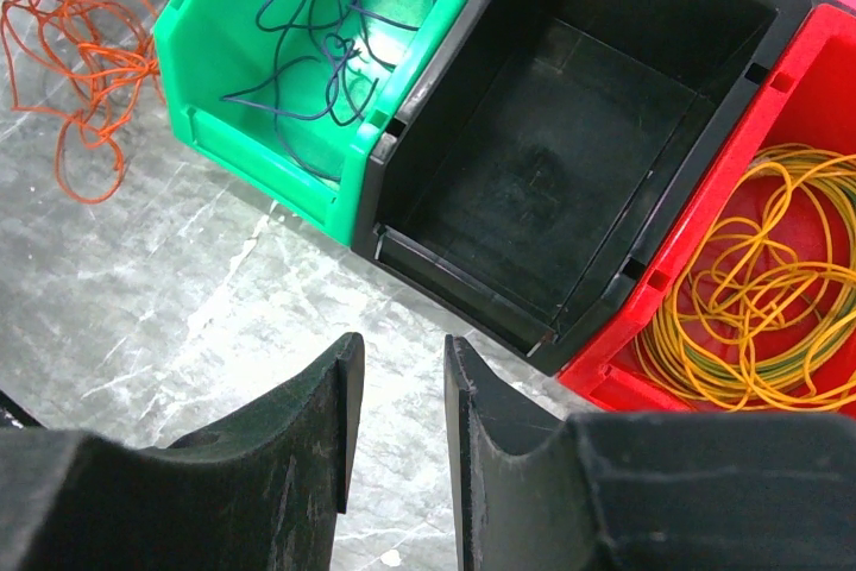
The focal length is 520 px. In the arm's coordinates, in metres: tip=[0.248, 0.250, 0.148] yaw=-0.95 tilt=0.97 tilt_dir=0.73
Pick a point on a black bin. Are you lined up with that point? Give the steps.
Black bin: at (579, 98)
Where the gripper would land if lowered straight down: (451, 338)
Offset right in the image: about 0.071 m
Offset up in the image: about 0.131 m
Image right, in the arm's axes = (cos(yaw), sin(yaw)) = (cos(-0.95), sin(-0.95)) = (0.582, -0.813)
Image up, in the arm's axes = (-sin(yaw), cos(yaw)) = (0.813, 0.582)
Move = offset right * image right + offset up * image up = 0.071 * (0.582, -0.813) + 0.131 * (0.813, 0.582) = (0.148, 0.019) m
Target = tip + move = (0.248, 0.250) + (0.148, 0.019) = (0.396, 0.269) m
Length of the move = sqrt(0.148^2 + 0.019^2) = 0.149 m
Lined up (within 0.02 m)? 0.149 >= 0.02, so no
